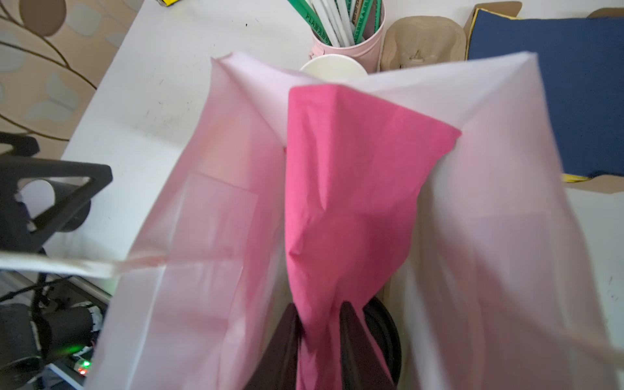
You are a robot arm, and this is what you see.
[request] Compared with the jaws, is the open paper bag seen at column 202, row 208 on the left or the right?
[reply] left
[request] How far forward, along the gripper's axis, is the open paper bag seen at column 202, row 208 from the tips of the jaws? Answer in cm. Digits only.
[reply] 2.2
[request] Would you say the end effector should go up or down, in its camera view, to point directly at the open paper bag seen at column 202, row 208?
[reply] up
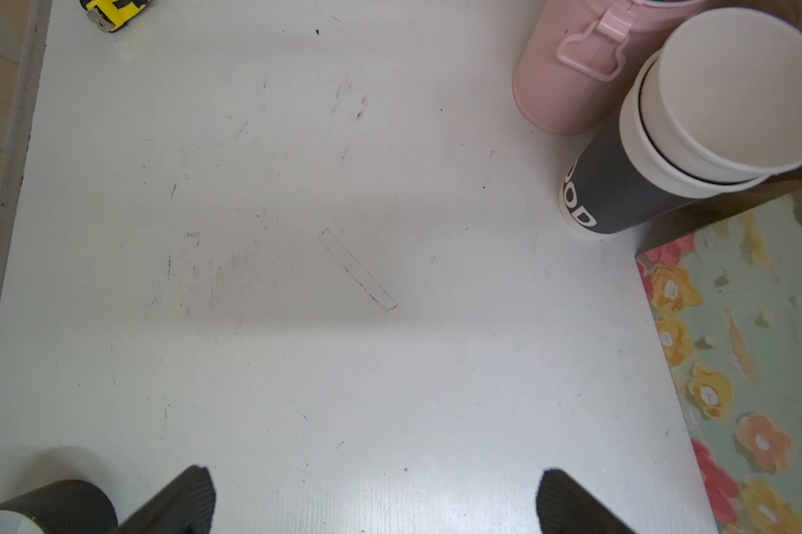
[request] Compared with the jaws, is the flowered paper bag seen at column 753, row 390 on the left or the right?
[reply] right
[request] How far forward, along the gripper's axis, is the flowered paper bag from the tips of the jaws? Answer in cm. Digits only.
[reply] 10.2
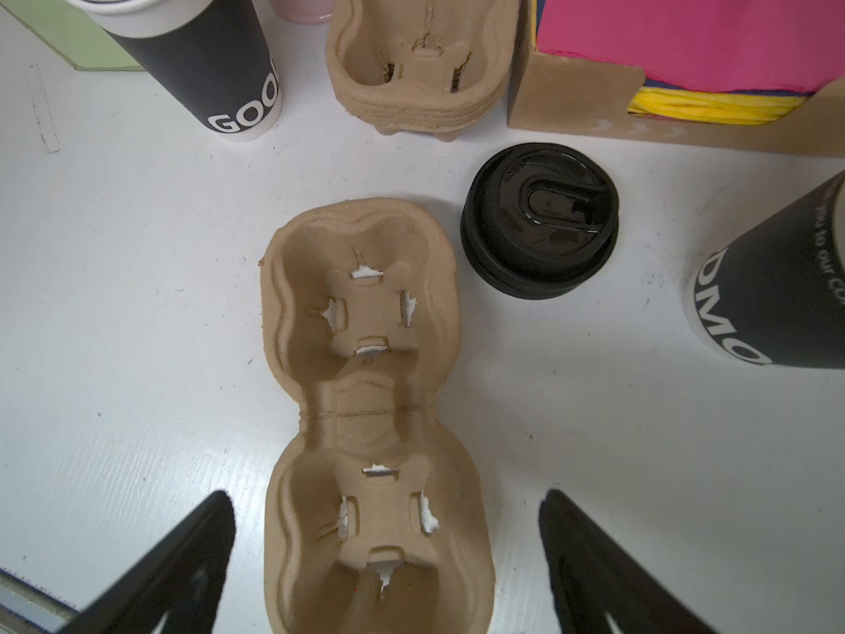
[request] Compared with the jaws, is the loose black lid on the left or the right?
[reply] right
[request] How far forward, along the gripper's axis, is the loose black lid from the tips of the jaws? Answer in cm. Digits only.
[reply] 13.8
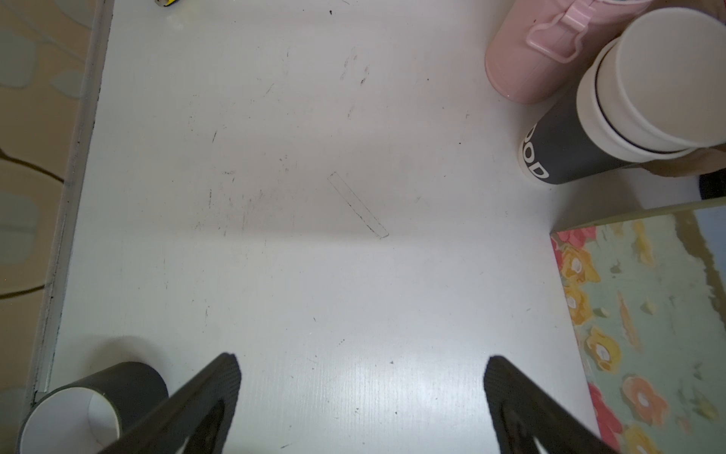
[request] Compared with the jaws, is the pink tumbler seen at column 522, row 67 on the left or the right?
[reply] right
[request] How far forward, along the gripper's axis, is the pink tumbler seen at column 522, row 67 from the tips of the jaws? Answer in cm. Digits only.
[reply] 23.1
